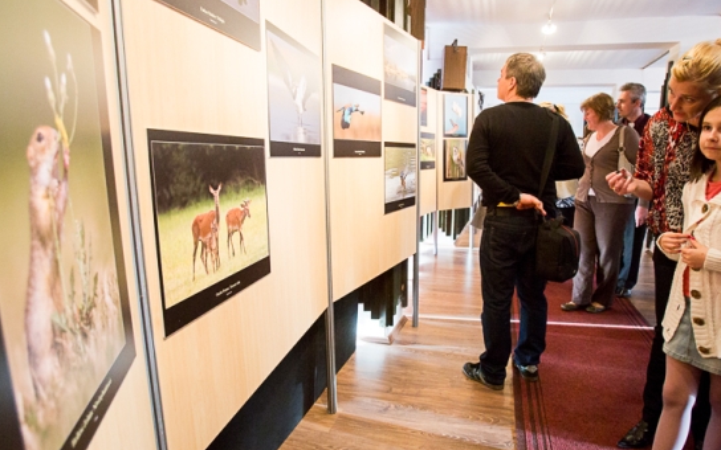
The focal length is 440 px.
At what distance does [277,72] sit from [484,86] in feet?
40.6

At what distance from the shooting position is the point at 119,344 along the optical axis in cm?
71

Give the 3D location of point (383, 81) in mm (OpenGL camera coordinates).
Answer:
(142, 835, -2570)

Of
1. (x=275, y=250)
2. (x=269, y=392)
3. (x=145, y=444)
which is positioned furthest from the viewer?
(x=269, y=392)

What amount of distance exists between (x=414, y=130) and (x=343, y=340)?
1.50 m

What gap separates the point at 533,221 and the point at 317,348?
1345mm

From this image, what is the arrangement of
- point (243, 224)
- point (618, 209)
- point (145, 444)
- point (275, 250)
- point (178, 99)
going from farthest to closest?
1. point (618, 209)
2. point (275, 250)
3. point (243, 224)
4. point (178, 99)
5. point (145, 444)

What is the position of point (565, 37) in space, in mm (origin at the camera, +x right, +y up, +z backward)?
(3386, 3090, -7071)

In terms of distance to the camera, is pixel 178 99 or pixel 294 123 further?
pixel 294 123

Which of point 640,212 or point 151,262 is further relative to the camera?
point 640,212

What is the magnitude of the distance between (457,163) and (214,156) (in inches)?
163

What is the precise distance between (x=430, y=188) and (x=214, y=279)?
11.4ft

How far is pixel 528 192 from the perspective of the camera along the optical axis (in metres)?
2.23

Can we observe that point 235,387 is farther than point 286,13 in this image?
No

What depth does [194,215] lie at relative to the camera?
1093mm

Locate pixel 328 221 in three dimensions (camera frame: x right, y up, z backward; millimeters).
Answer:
(-148, 15, -2107)

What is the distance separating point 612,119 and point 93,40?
354 cm

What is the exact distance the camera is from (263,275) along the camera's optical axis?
58.3 inches

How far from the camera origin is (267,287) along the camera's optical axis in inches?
59.8

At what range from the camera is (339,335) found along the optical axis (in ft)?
9.09

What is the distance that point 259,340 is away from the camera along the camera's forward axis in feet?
4.79

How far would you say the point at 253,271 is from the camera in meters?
1.40

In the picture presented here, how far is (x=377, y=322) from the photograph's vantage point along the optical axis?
3.28m
